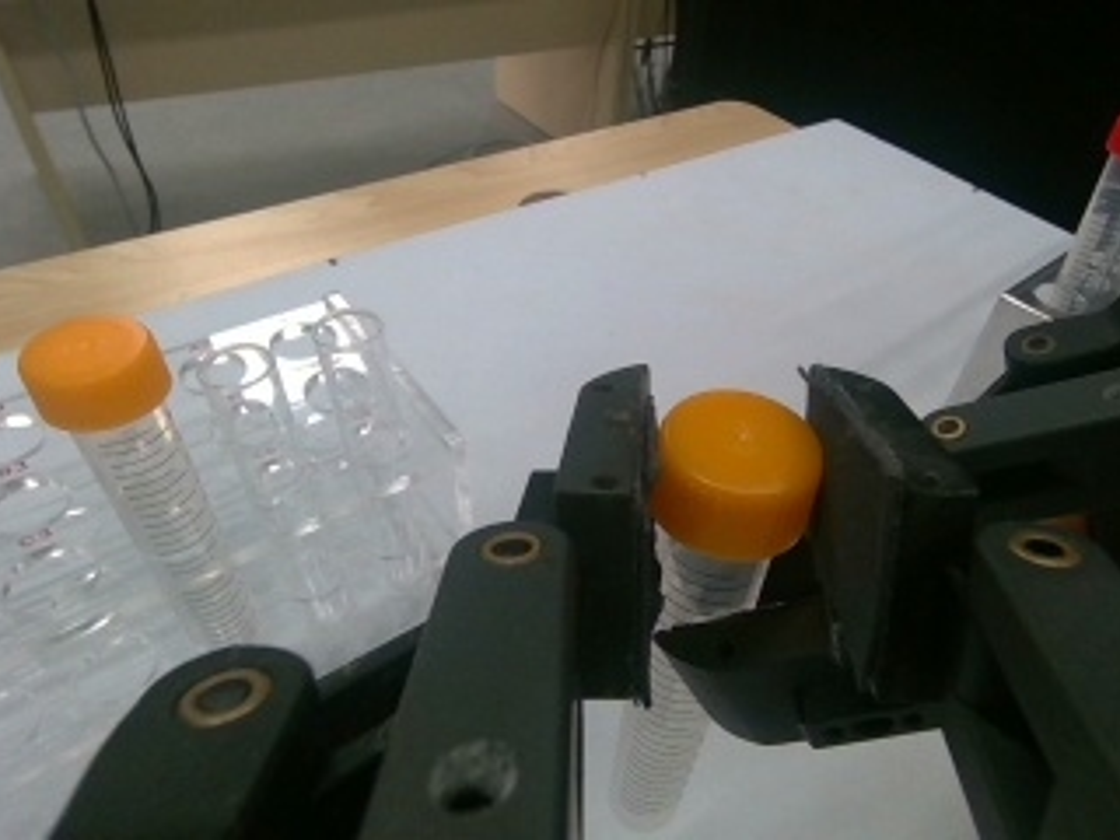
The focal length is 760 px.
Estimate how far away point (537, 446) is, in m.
0.296
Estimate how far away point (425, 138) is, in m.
2.032
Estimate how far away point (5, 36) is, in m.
1.110
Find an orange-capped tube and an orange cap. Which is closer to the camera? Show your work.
Orange-capped tube: at (736, 484), depth ≈ 9.3 cm
Orange cap: at (92, 365), depth ≈ 13.0 cm
Compare the depths: 9.3 < 13.0
Answer: orange-capped tube
